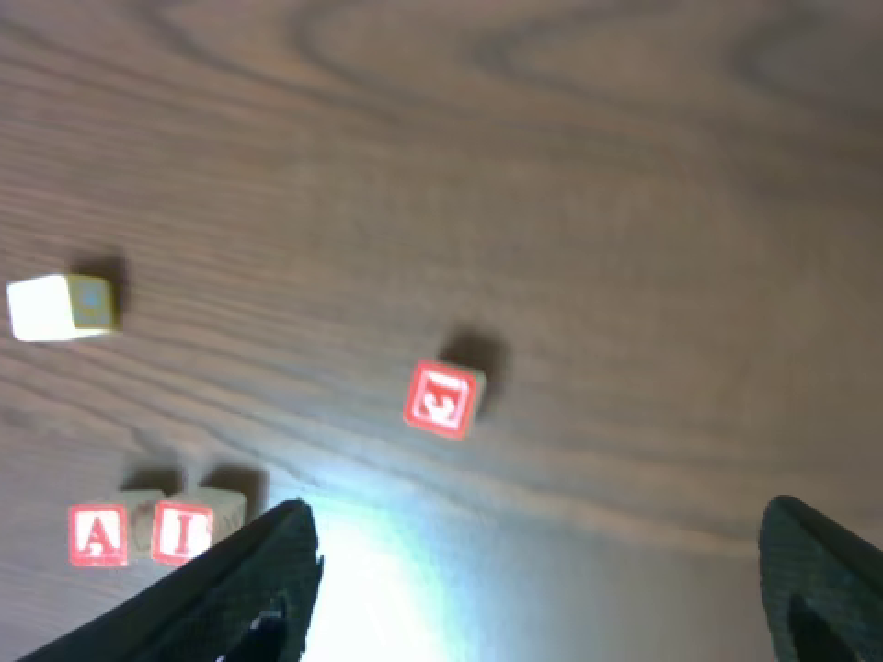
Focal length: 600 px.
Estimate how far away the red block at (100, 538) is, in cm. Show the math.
Actual size ≈ 3.0 cm
Opposite edges: (100, 504), (100, 565)
Apparent size = 565 - 504 = 61 px
Depth = focal length · actual size / apparent size = 600 · 3.0 / 61 = 29.5 cm
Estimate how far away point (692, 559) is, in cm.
30.2
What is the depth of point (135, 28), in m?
0.335
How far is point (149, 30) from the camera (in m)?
0.334
